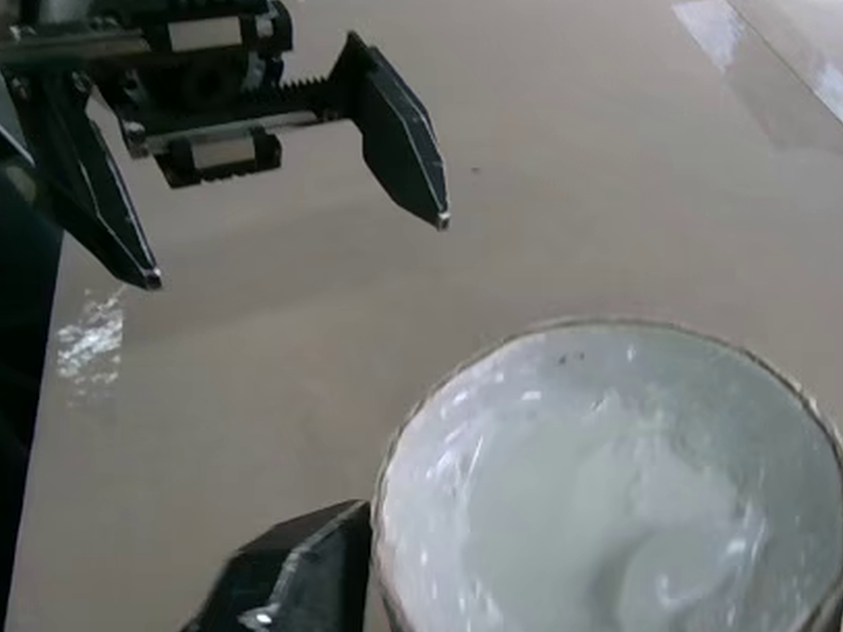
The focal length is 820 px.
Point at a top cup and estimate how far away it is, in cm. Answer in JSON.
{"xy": [614, 601], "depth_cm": 8.5}
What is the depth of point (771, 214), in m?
0.364
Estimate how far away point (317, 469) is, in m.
0.305
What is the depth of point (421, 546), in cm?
9.0
